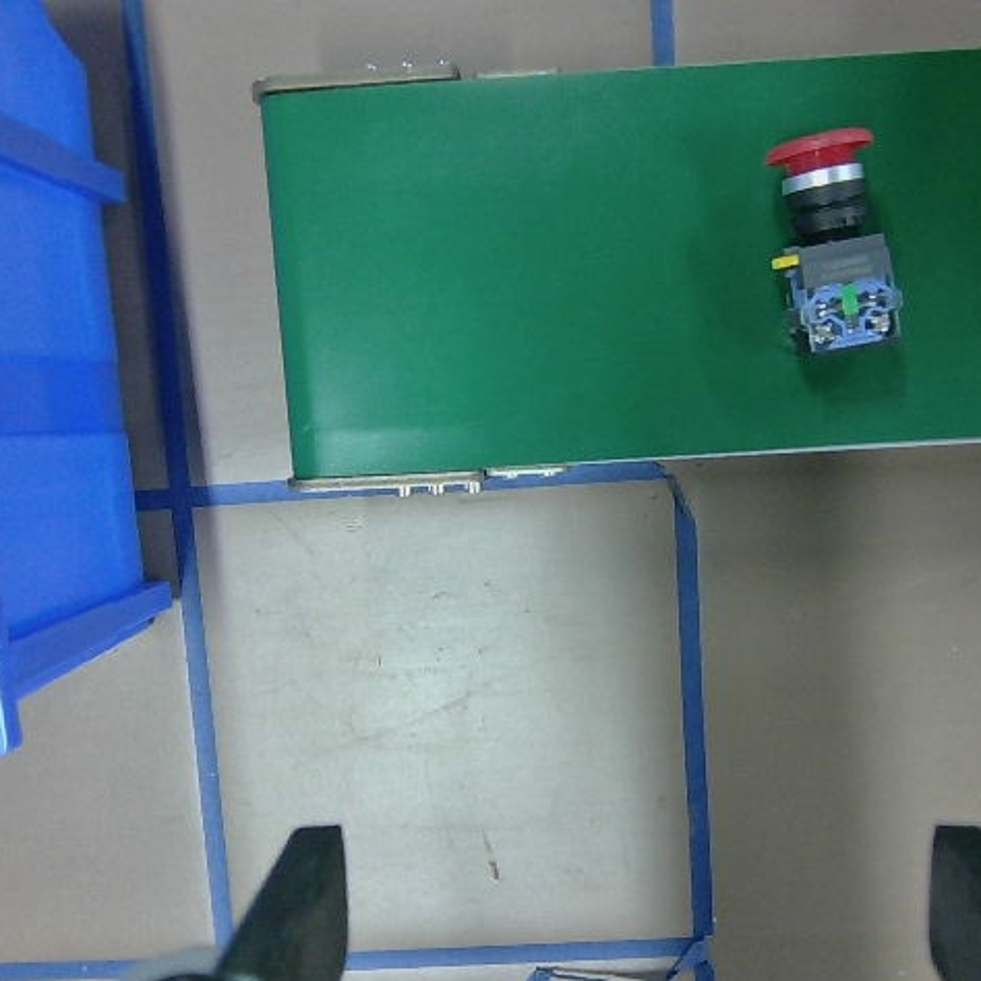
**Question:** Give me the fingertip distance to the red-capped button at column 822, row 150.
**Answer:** The separation between the fingertips and the red-capped button at column 822, row 150 measures 28.2 centimeters.

